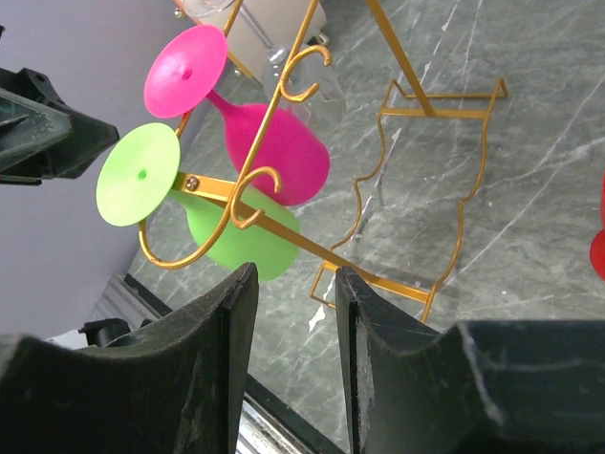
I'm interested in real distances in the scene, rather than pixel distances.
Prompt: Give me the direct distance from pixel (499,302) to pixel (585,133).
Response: About 21.7 centimeters.

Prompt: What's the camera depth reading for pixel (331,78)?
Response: About 37.6 centimeters.

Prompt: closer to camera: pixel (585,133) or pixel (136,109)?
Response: Pixel (585,133).

